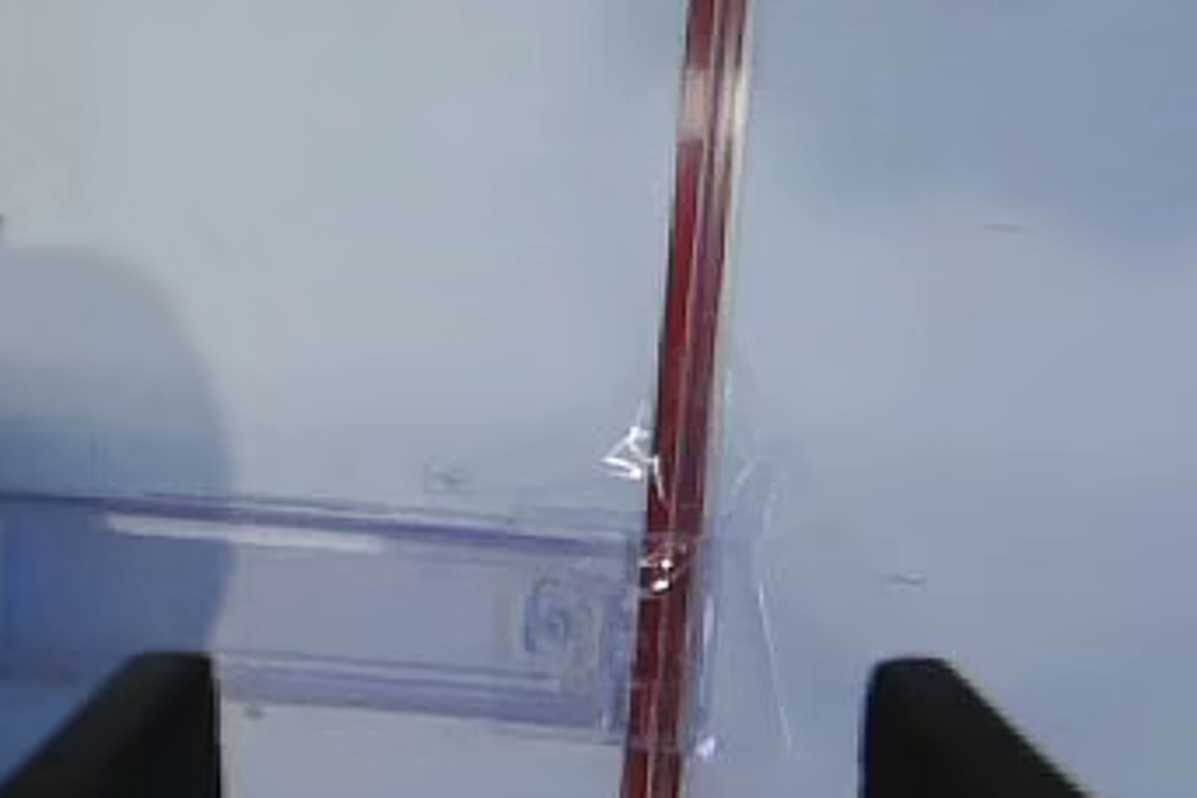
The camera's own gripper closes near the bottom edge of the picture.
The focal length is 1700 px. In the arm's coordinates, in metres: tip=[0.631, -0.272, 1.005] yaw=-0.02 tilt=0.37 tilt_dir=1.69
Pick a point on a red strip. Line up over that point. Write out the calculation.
Red strip: pixel (670, 607)
Spot straight below the gripper: (589, 490)
Gap right in the image ≈ 0.014 m
Gap up in the image ≈ -0.022 m
Image right, in the arm's axes = (cos(yaw), sin(yaw)) = (cos(-0.02), sin(-0.02)) = (1.000, -0.020)
Image up, in the arm's axes = (-sin(yaw), cos(yaw)) = (0.020, 1.000)
Move = gap right * image right + gap up * image up = 0.014 * (1.000, -0.020) + (-0.022) * (0.020, 1.000) = (0.014, -0.022) m
Goal = tip + move = (0.631, -0.272) + (0.014, -0.022) = (0.645, -0.294) m
Length of the move = sqrt(0.014^2 + (-0.022)^2) = 0.026 m
Lined up before moving (within 0.02 m)? 0.026 >= 0.02, so no
